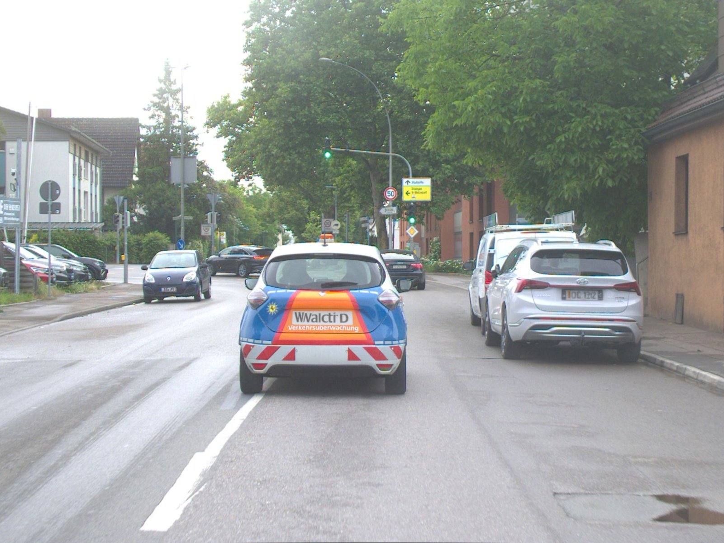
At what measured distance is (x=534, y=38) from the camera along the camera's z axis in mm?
32173

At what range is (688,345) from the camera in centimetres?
2338

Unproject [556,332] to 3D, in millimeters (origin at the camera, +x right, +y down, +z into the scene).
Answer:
(2615, 817, 20856)

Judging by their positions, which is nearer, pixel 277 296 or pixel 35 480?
pixel 35 480

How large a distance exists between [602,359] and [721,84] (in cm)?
929

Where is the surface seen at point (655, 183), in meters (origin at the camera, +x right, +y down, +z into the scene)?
(6.44, -1.91, 34.04)

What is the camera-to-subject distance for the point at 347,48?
70.7m

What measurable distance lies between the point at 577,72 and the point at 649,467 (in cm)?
2098

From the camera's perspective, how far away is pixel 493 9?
33089 mm

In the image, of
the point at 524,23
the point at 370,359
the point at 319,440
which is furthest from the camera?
the point at 524,23

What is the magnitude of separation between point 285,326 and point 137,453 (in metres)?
3.48

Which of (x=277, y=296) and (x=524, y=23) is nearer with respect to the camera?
(x=277, y=296)

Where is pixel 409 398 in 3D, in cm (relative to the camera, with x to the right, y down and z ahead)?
(47, 124, 1530)

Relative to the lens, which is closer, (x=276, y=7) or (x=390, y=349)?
(x=390, y=349)

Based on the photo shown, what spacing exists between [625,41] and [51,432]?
2230cm

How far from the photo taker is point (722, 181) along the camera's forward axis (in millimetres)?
26954

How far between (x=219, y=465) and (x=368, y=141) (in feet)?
204

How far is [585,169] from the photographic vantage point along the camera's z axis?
31.5 meters

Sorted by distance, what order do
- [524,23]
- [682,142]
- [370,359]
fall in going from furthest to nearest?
[524,23], [682,142], [370,359]

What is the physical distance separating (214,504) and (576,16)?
22403 millimetres

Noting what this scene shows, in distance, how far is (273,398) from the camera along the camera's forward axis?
1526 cm

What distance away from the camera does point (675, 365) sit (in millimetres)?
20749

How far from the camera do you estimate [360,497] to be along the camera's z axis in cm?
944
